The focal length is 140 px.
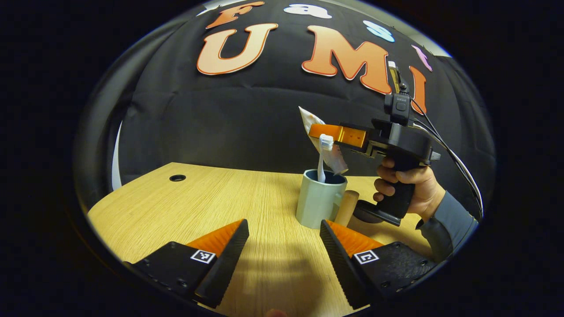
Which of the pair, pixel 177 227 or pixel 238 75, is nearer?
pixel 177 227

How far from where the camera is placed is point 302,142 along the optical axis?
1.550ft

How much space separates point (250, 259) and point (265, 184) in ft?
0.872

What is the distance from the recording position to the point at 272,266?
14.3cm

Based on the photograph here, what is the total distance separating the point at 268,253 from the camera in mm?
168

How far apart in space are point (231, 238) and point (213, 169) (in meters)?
0.431

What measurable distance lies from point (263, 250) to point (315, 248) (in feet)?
0.273

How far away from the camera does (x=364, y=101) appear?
41.5 centimetres

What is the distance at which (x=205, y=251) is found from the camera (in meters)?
0.073

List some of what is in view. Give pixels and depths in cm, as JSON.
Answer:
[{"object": "desktop", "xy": [211, 198], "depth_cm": 29.4}, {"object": "cup", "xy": [320, 204], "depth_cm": 21.8}]

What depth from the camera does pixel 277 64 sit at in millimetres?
358

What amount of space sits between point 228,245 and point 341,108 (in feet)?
1.669

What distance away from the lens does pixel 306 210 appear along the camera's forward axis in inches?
9.24

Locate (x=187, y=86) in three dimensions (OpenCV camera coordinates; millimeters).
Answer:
(-356, -324, 361)

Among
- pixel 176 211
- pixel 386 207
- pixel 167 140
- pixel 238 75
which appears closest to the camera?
pixel 386 207

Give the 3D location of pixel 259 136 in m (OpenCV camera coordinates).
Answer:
(-0.079, -0.099, 0.458)

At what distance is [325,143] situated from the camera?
0.561 ft

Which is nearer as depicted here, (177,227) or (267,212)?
(177,227)
